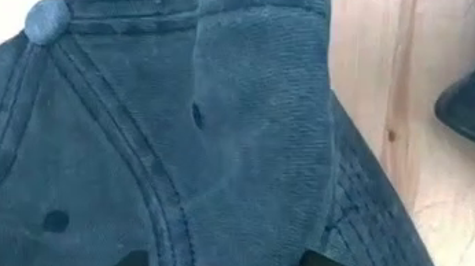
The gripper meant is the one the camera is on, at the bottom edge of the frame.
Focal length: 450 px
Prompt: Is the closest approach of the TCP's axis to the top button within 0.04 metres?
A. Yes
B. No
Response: B

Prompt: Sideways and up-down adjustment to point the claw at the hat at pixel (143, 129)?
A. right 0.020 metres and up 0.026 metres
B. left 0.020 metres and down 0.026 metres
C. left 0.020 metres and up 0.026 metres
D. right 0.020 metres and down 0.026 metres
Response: C

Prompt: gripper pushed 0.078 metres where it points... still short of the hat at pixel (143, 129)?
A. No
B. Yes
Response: A

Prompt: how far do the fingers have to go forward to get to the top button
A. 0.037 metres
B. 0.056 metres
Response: B

